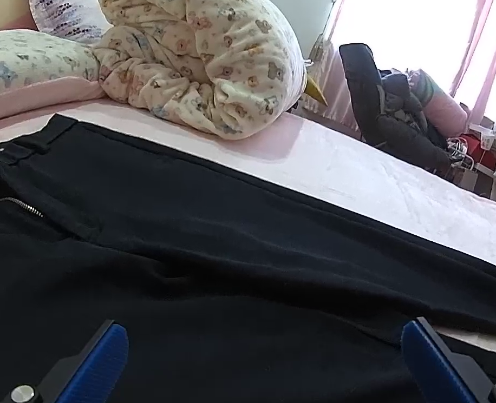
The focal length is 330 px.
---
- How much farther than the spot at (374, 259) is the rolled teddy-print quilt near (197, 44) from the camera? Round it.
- By about 23 centimeters.
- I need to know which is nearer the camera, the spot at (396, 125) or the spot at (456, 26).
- Pretty sure it's the spot at (396, 125).
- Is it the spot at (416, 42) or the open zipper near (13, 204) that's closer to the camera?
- It looks like the open zipper near (13, 204) is nearer.
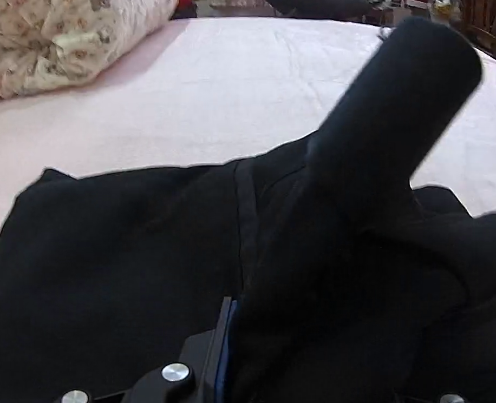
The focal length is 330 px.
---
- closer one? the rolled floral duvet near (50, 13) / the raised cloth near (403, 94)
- The raised cloth is closer.
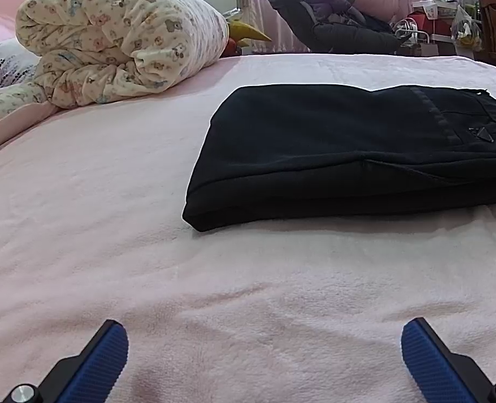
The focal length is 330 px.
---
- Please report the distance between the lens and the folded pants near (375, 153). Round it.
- Depth: 20 centimeters.
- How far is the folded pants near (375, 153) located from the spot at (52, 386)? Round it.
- It's about 21 centimeters.
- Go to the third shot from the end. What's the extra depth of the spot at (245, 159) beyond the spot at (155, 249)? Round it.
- The spot at (245, 159) is 33 centimeters farther back.
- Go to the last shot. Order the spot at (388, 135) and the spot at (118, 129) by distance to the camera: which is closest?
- The spot at (388, 135) is closest.
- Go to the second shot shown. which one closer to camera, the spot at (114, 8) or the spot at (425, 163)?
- Should be the spot at (425, 163).
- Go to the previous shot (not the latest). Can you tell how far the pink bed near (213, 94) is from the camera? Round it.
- Around 48 centimeters.
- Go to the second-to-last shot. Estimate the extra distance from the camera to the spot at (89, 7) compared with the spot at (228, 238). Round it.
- It's 28 centimeters farther away.
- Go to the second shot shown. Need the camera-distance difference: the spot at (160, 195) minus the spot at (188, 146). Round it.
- Close to -13 centimeters.
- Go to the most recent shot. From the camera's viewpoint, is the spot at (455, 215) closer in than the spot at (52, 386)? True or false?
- False
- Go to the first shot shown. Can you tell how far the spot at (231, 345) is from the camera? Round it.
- The spot at (231, 345) sits about 19 centimeters away.
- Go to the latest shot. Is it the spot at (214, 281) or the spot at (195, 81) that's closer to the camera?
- The spot at (214, 281), it seems.
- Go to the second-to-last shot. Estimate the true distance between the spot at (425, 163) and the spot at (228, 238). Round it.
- It's about 27 centimeters.
